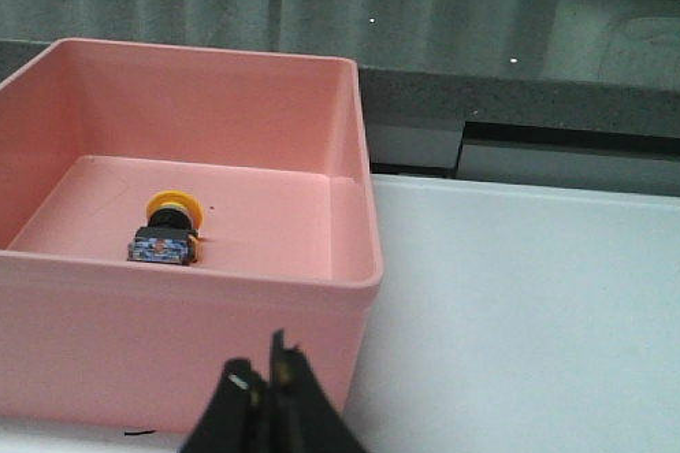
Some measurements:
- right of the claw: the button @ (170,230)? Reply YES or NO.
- NO
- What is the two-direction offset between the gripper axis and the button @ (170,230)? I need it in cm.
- It's 5.9 cm left and 8.4 cm down in the gripper's frame.
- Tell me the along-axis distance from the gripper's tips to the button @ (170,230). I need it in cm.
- The button @ (170,230) is 30.3 cm ahead.
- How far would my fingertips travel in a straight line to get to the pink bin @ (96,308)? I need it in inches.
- I'd put it at 7.4 in.
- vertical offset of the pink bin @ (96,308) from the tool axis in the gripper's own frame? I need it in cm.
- It's 6.5 cm down in the gripper's frame.
